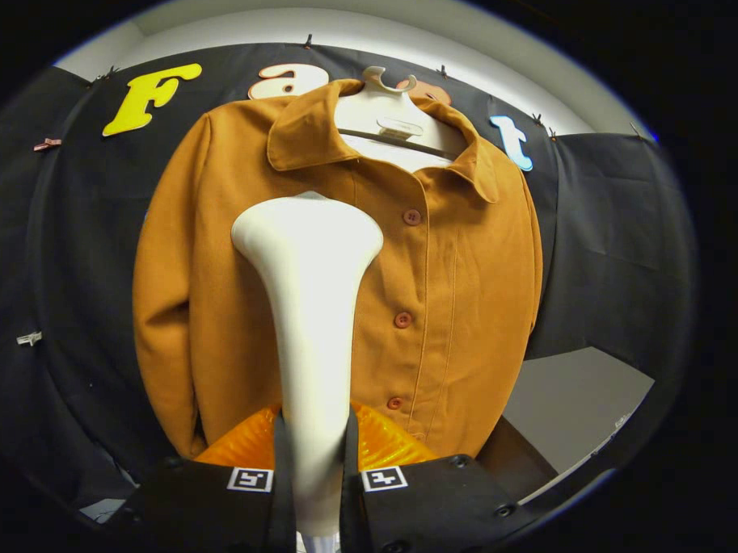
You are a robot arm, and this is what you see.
Prompt: In three-dimensional space, how far apart are the jacket located at (450,314) and the white garment steamer located at (309,314)?
A. 161 millimeters
B. 109 millimeters
C. 51 millimeters
D. 74 millimeters
Response: A

Prompt: For this photo, is the white garment steamer located at (309,314) or the jacket located at (450,314) closer to the camera?
A. the white garment steamer
B. the jacket
Response: A

Prompt: When you look at this picture and think about how far things are from the camera, which would you say is nearer, the spot at pixel (133,222) or the spot at pixel (440,152)?
A. the spot at pixel (440,152)
B. the spot at pixel (133,222)
Response: A

Prompt: Check: the spot at pixel (368,303) nearer than 100 millimeters to camera?
A. Yes
B. No
Response: B

